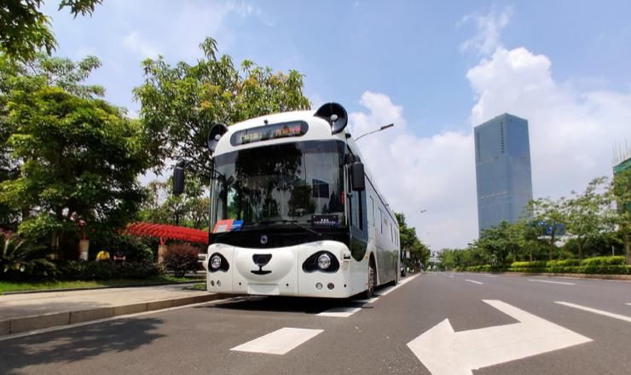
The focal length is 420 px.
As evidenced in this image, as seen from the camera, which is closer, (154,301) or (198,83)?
(154,301)

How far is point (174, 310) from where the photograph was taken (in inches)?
289

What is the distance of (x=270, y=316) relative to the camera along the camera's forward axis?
6387 millimetres

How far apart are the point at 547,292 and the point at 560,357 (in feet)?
28.4

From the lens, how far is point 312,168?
723 centimetres

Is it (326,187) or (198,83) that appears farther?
(198,83)

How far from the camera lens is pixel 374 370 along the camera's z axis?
335cm

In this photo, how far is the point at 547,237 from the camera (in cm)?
4175

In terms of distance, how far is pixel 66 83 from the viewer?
67.6 ft

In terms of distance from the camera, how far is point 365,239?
28.5 ft

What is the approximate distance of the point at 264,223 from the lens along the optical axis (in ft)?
23.2

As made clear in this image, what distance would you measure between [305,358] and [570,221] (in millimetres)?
34945

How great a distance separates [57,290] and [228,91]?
739 cm

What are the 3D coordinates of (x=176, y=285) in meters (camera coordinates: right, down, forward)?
(-4.98, 3.51, 14.93)

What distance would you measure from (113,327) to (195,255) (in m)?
15.8

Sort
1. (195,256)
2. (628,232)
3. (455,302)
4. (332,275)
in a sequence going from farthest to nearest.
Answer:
(628,232) > (195,256) > (455,302) > (332,275)

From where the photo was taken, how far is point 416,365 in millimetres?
3490

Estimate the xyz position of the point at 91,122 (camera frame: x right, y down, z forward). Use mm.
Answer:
(-7200, -2098, 13367)

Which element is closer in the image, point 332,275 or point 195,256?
point 332,275

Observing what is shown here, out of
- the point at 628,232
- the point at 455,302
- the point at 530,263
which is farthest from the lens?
the point at 530,263

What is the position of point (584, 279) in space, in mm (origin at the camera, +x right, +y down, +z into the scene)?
(15678, 5342, 24219)

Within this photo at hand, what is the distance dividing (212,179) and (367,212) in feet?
11.9

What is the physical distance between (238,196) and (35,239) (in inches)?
348
